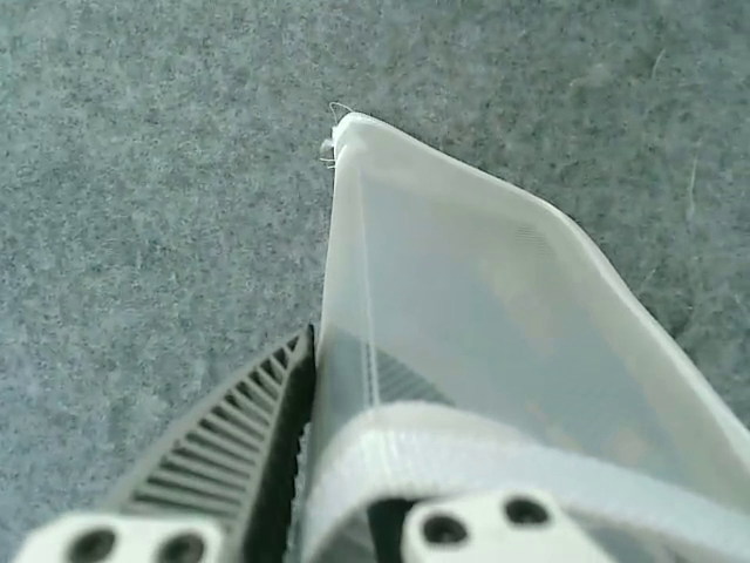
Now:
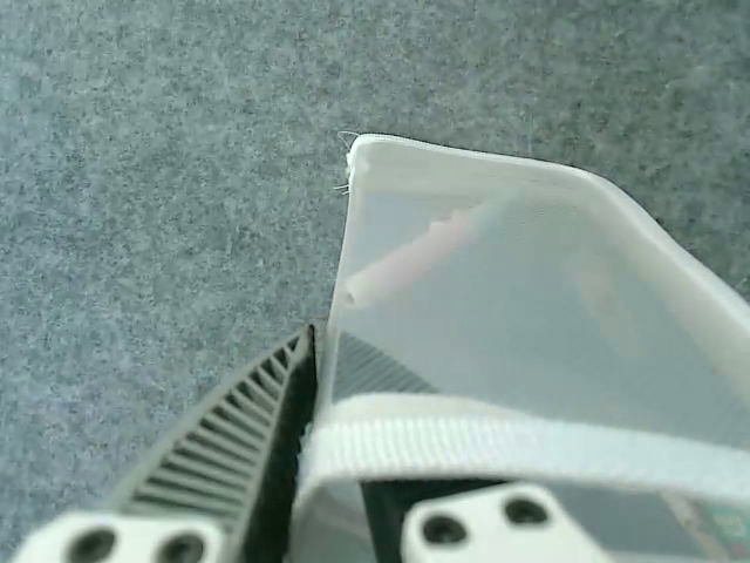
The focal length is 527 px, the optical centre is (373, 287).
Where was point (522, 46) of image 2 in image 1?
[429, 48]
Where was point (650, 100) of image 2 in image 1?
[556, 98]
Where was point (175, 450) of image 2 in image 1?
on the gripper
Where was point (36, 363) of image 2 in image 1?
out of view
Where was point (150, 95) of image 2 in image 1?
[46, 106]
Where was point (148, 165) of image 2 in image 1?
[46, 180]
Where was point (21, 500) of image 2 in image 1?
out of view
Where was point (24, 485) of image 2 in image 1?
out of view
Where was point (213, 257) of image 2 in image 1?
[120, 273]
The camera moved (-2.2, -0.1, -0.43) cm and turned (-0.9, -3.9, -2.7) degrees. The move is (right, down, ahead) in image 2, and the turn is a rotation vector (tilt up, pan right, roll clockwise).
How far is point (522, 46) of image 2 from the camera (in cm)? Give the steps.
In image 1: (429, 48)
Lens distortion: small
With the camera's turn undone = (429, 48) rotated by (0.9, 3.9, 2.7) degrees = (478, 39)
Parallax in x = 478 - 522 = -44 px
Pixels from centre = 478 - 373 = 105 px
Depth = (focal length × move right - pixels from centre × move ahead) / parallax = (527 × (-2.2) - 105 × (-0.43)) / (-44) = (-1159.4 - (-45.15)) / (-44) = -1114.25 / (-44) = 25.3 cm
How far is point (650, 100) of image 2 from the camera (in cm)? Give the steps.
In image 1: (556, 98)
Lens distortion: small
With the camera's turn undone = (556, 98) rotated by (0.9, 3.9, 2.7) degrees = (608, 93)
Parallax in x = 608 - 650 = -42 px
Pixels from centre = 608 - 373 = 235 px
Depth = (focal length × move right - pixels from centre × move ahead) / parallax = (527 × (-2.2) - 235 × (-0.43)) / (-42) = (-1159.4 - (-101.05)) / (-42) = -1058.35 / (-42) = 25.2 cm
